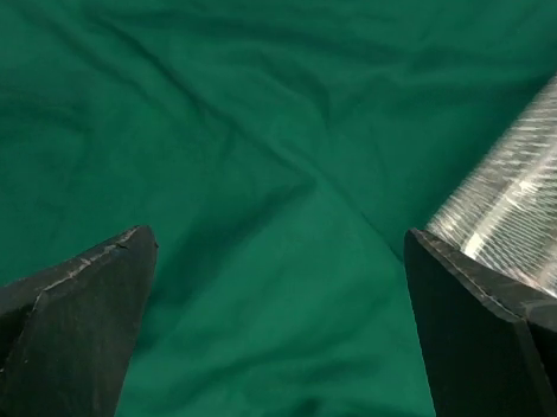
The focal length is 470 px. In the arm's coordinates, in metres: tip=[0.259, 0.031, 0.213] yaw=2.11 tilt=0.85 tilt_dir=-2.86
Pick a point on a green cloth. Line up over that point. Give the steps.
Green cloth: at (264, 81)
Where the gripper would land: (213, 191)
Error right in the image ≈ 0.037 m
Error up in the image ≈ 0.080 m
Image right, in the arm's axes = (cos(yaw), sin(yaw)) = (cos(2.11), sin(2.11)) = (-0.513, 0.858)
Image up, in the arm's axes = (-sin(yaw), cos(yaw)) = (-0.858, -0.513)
Move = error right × image right + error up × image up = 0.037 × (-0.513, 0.858) + 0.080 × (-0.858, -0.513) = (-0.088, -0.009) m
Target = tip + move = (0.259, 0.031) + (-0.088, -0.009) = (0.171, 0.022) m
Length of the move = √((-0.088)² + (-0.009)²) = 0.088 m
Lined up before moving (within 0.02 m)? 0.088 ≥ 0.02, so no
